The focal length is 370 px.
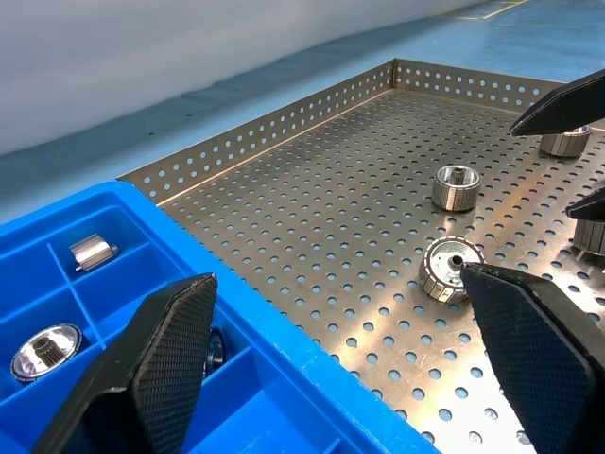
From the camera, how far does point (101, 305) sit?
0.23 meters

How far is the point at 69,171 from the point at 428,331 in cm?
43.8

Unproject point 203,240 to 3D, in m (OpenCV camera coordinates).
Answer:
(-0.084, 0.010, 0.316)

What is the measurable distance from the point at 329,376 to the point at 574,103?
0.20 metres

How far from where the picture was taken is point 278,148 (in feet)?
1.40

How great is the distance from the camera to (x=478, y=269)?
97 mm

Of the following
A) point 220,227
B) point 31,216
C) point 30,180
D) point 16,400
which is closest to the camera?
point 16,400

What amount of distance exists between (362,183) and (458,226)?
0.327 feet

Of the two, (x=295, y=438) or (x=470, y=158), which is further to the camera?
(x=470, y=158)

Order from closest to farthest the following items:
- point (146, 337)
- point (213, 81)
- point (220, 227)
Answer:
point (146, 337) → point (220, 227) → point (213, 81)

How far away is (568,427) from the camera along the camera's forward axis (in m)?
0.06

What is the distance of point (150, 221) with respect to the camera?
0.22m

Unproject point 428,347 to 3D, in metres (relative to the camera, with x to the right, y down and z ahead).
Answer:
(0.072, 0.069, 0.216)

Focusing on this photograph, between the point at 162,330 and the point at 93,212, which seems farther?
the point at 93,212

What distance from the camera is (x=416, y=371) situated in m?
0.21

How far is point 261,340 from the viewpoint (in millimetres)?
156

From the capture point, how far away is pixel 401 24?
0.75 m

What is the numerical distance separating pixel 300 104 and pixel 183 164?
0.16 m

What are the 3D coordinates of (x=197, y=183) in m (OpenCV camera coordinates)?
(-0.111, -0.047, 0.389)

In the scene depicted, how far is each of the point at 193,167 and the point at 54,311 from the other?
0.20m

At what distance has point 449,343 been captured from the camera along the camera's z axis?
0.21 metres

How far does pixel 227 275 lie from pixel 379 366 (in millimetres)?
102
